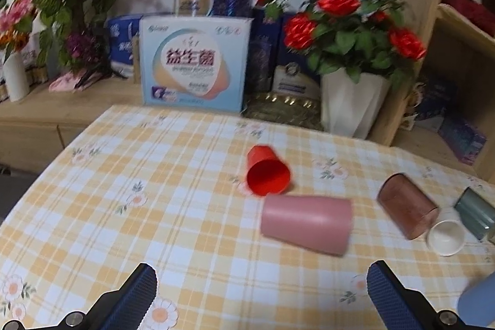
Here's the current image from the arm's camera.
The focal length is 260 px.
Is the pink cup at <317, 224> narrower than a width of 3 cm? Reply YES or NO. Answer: NO
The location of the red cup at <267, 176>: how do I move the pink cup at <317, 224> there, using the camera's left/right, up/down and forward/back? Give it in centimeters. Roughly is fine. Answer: left 5; up 6; forward 11
